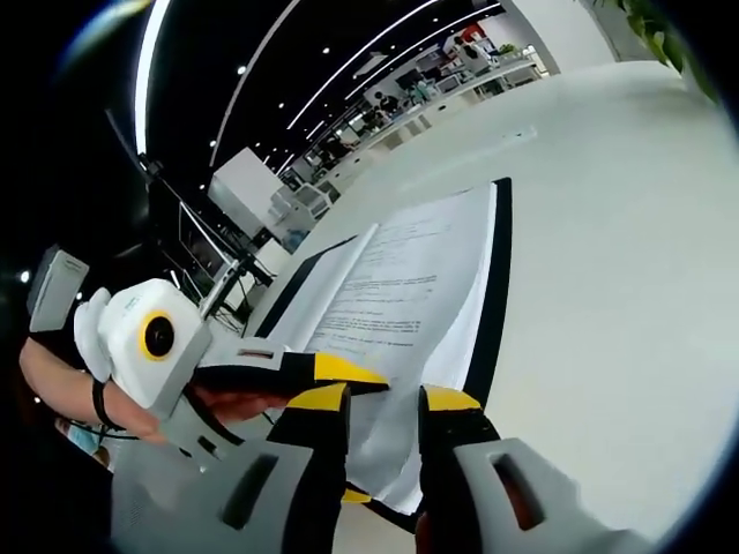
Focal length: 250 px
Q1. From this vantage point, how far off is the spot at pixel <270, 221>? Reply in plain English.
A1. The range from the camera to the spot at pixel <270, 221> is 161.6 in.

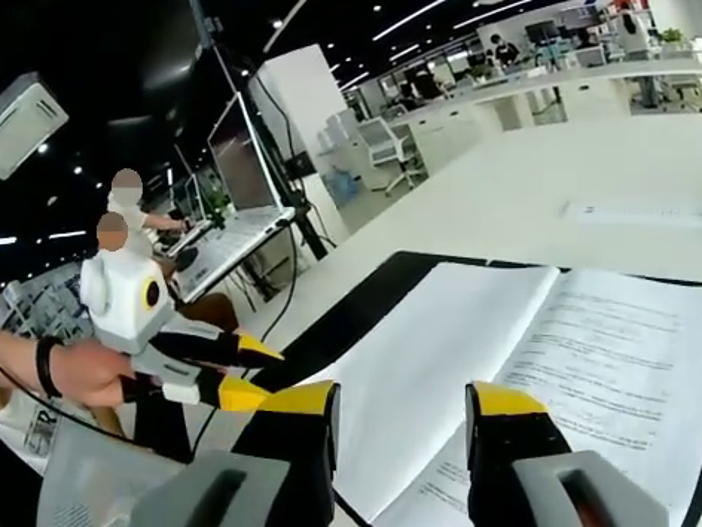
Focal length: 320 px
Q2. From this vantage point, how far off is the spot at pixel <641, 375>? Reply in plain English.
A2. The range from the camera to the spot at pixel <641, 375> is 5.5 in.

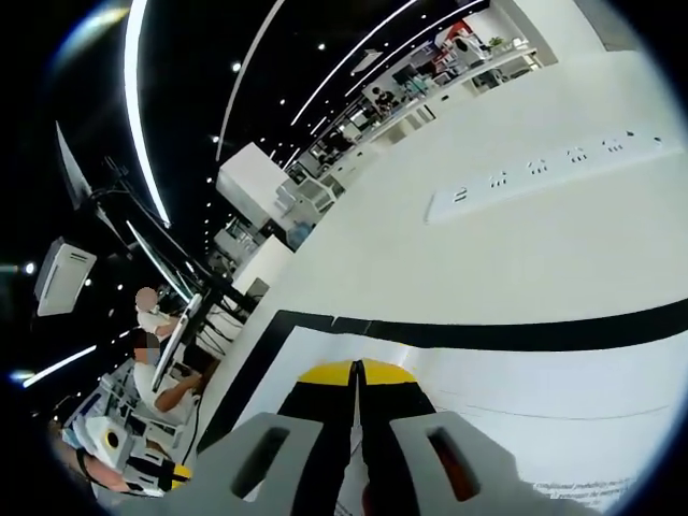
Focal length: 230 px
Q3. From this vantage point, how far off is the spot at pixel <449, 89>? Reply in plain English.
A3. The range from the camera to the spot at pixel <449, 89> is 53.0 in.

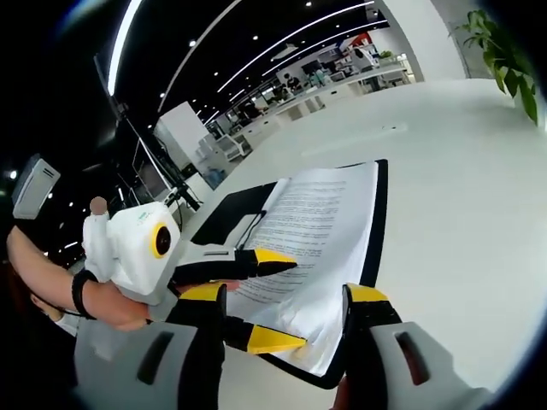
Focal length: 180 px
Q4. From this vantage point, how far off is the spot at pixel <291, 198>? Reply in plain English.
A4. The range from the camera to the spot at pixel <291, 198> is 12.1 in.

